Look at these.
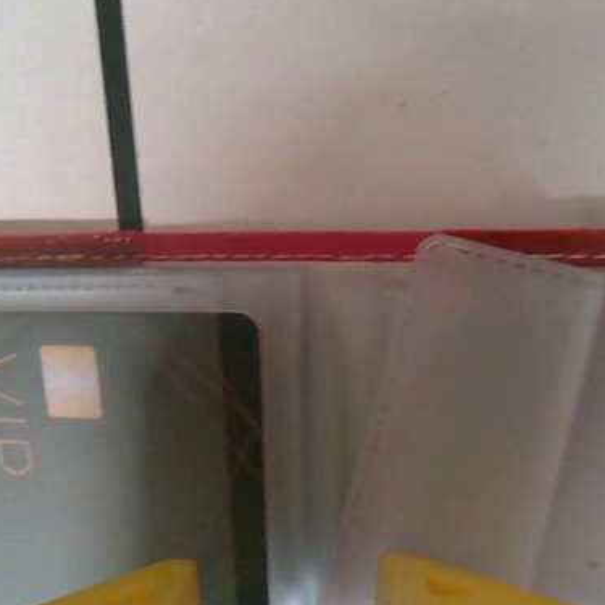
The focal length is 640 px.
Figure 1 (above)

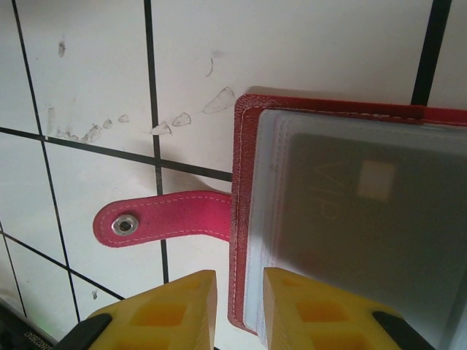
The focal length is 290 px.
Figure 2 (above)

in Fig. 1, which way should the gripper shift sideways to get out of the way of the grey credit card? Right.
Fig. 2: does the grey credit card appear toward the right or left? Right.
